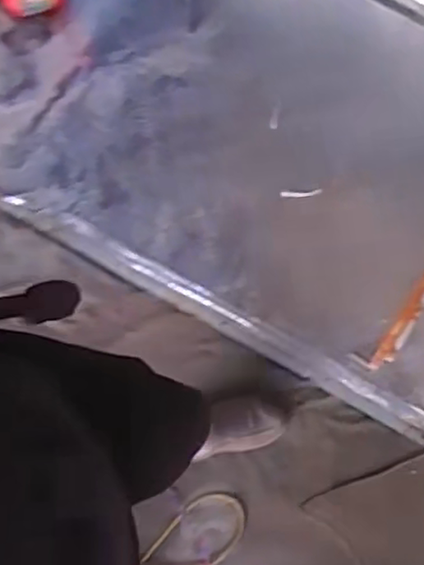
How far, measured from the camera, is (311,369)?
1305 mm

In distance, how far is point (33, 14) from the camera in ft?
5.50

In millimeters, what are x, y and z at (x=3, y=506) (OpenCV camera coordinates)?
(-106, 118, 359)

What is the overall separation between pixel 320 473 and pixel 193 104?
2.947 ft

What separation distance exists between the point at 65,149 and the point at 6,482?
1.31 m

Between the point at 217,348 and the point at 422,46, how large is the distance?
2.997ft

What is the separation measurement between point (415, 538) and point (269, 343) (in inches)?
18.75

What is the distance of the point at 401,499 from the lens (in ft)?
3.91

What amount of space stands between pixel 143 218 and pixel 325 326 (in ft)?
1.52

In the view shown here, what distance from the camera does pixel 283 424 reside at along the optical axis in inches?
50.11

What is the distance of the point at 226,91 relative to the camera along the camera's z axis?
1.57 m

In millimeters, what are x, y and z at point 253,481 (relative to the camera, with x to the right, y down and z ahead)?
(84, 389, 1245)

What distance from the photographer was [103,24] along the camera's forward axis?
1668mm

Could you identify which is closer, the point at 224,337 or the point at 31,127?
the point at 224,337

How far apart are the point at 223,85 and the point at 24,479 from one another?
1.34 m

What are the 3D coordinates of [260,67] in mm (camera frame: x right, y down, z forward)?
(124, -516, 1589)

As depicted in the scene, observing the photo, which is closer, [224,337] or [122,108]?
[224,337]

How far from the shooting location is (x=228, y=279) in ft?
4.60

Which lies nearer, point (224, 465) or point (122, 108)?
point (224, 465)

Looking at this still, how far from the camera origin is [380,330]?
4.237ft

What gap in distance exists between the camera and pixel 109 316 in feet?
4.59
